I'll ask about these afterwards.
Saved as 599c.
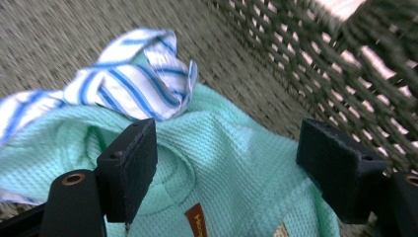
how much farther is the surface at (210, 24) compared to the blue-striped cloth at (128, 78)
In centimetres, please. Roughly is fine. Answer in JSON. {"value_cm": 4}
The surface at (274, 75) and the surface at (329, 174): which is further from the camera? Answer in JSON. {"value": "surface at (274, 75)"}
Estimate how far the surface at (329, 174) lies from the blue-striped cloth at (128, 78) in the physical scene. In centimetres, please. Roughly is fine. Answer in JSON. {"value_cm": 12}
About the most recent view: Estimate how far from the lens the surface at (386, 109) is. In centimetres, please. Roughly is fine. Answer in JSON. {"value_cm": 10}
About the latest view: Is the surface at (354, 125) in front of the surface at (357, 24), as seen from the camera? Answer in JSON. {"value": false}
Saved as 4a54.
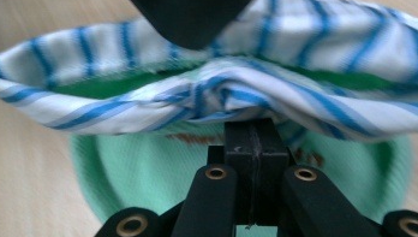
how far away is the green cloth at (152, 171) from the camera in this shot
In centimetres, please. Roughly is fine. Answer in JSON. {"value_cm": 14}
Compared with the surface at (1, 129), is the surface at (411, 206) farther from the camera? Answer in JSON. {"value": false}
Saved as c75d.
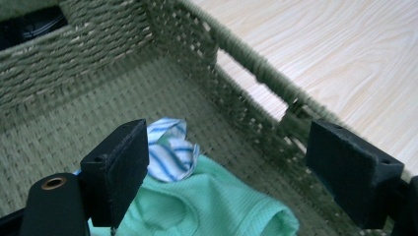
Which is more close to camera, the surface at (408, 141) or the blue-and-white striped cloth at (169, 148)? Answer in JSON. {"value": "blue-and-white striped cloth at (169, 148)"}
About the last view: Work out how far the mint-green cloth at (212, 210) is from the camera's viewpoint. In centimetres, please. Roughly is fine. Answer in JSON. {"value_cm": 18}
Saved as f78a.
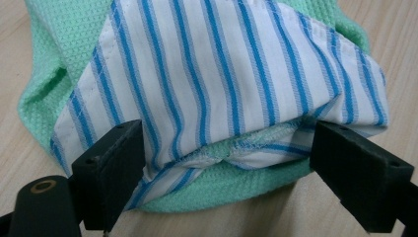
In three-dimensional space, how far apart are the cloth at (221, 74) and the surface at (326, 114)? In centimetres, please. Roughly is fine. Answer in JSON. {"value_cm": 4}
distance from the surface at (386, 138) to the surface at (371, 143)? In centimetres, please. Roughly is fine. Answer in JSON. {"value_cm": 7}
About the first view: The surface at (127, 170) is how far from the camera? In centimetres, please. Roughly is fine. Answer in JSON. {"value_cm": 7}
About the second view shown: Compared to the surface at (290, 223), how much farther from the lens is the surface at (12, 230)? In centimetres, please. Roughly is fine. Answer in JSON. {"value_cm": 8}
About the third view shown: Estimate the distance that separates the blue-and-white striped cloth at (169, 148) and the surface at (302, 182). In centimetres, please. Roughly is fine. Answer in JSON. {"value_cm": 13}
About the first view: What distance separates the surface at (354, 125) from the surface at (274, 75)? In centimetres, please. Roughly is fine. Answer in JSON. {"value_cm": 6}
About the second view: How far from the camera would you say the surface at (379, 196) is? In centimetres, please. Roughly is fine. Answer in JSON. {"value_cm": 12}
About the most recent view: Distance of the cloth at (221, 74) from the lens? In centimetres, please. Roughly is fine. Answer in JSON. {"value_cm": 8}
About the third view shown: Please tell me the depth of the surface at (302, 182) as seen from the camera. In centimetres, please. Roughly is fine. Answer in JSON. {"value_cm": 20}
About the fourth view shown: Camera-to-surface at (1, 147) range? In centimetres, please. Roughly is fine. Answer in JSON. {"value_cm": 11}
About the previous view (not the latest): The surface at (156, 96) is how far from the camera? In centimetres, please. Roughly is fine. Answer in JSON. {"value_cm": 27}
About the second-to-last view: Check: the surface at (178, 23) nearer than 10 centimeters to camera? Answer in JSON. {"value": false}
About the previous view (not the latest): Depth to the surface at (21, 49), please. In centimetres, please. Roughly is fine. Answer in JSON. {"value_cm": 23}
